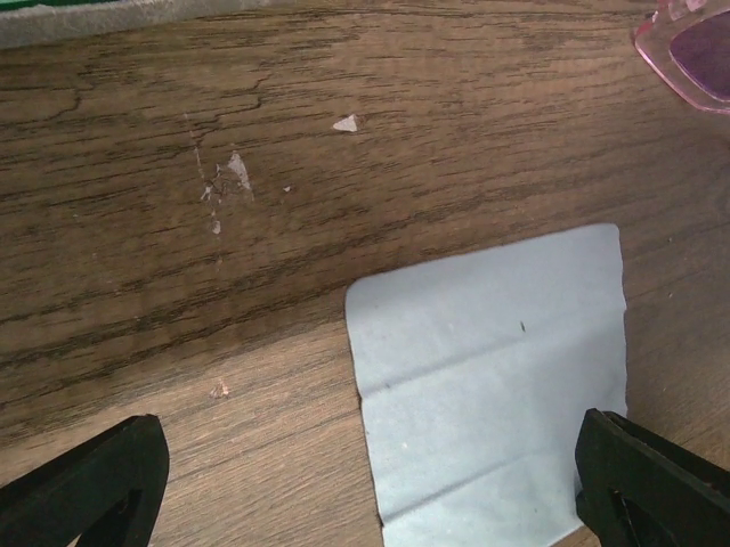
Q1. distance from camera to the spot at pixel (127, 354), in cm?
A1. 11.9

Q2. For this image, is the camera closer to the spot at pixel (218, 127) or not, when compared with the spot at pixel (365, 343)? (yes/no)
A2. yes

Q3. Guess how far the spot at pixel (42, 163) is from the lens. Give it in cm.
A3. 10.7

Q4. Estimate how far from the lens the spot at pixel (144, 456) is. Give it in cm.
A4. 8.7

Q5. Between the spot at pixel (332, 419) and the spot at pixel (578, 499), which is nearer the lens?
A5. spot at pixel (332, 419)

